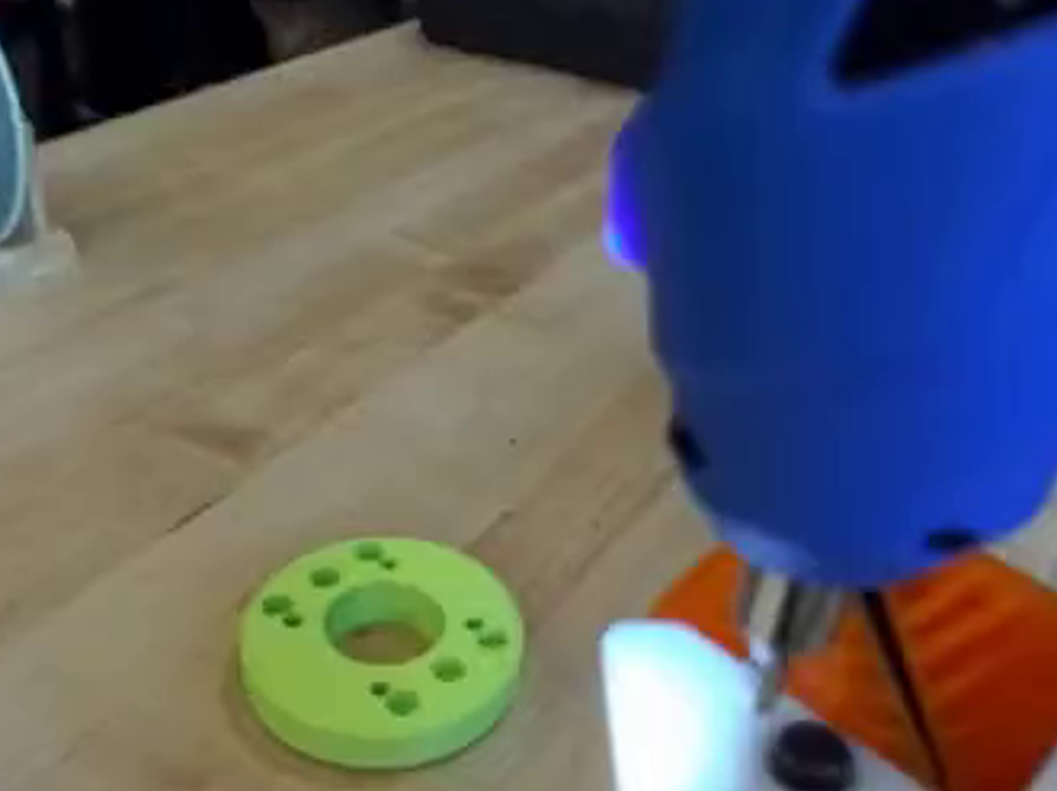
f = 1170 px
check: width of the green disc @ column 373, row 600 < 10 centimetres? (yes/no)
yes
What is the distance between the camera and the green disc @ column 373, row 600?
approx. 38.7 centimetres
